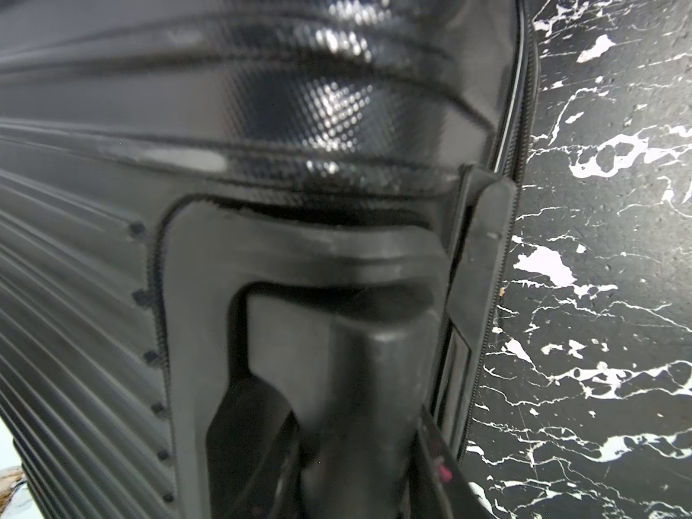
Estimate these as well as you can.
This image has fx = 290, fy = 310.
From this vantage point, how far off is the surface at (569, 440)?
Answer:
Somewhere near 24.5 centimeters.
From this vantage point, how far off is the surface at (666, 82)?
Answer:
Somewhere near 17.7 centimeters.
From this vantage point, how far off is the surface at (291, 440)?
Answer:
Somewhere near 7.2 centimeters.
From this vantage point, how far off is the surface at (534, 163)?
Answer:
Somewhere near 22.0 centimeters.
